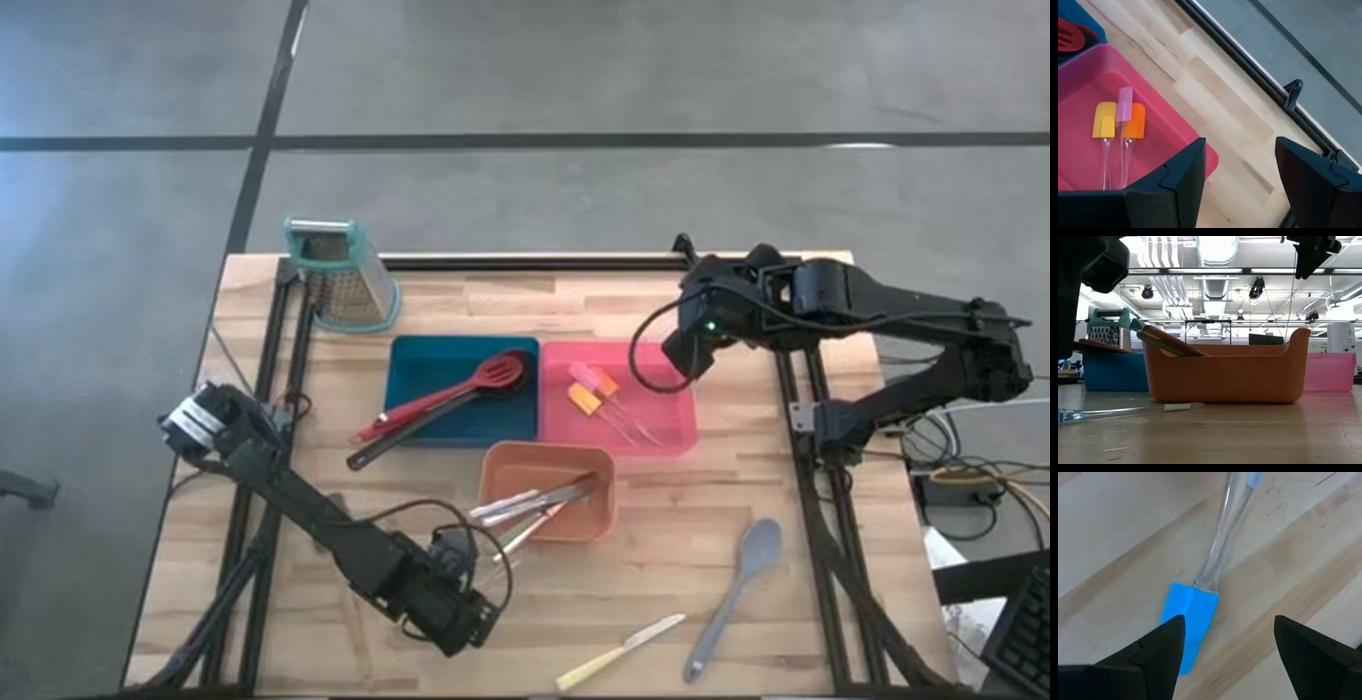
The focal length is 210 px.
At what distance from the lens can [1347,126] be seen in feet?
5.010

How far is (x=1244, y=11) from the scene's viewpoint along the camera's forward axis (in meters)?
1.596

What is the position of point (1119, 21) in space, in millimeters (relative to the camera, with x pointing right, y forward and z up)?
(-172, 403, 176)

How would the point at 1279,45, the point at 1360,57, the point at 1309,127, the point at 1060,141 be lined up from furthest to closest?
the point at 1360,57 → the point at 1279,45 → the point at 1309,127 → the point at 1060,141

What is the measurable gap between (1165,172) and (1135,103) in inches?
12.30

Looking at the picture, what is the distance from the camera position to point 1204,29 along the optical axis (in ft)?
1.440

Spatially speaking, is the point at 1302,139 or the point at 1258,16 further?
the point at 1258,16

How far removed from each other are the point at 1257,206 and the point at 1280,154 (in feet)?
1.037

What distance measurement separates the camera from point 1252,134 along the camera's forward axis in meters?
0.407

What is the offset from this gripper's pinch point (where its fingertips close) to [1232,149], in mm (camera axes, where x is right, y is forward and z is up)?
(23, 281, -50)

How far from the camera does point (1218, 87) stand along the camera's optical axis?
416 mm

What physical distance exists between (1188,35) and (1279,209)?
1.280 ft

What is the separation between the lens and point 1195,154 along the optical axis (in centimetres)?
8.4

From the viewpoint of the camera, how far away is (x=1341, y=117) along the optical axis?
1.537 meters

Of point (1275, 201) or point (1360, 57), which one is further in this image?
point (1360, 57)

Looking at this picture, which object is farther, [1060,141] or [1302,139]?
[1302,139]

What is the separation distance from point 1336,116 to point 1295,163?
1.727m

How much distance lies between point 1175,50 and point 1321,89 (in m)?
1.492

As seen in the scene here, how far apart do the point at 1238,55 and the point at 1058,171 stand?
0.369 m

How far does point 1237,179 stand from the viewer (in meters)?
0.377

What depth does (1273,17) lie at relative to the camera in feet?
5.431

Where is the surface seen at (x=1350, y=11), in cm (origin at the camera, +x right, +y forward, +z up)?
(141.3, 193.4, 103.3)

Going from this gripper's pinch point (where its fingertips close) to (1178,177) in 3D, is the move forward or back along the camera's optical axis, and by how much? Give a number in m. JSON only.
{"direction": "back", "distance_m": 0.042}

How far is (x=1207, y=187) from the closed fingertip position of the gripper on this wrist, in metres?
0.277

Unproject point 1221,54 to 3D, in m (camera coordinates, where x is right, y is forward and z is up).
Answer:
(0.024, 0.437, 0.127)

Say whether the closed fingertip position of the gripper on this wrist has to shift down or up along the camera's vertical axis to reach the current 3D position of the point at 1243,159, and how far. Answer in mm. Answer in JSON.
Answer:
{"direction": "down", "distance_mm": 69}

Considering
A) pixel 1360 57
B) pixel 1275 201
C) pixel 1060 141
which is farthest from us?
pixel 1360 57
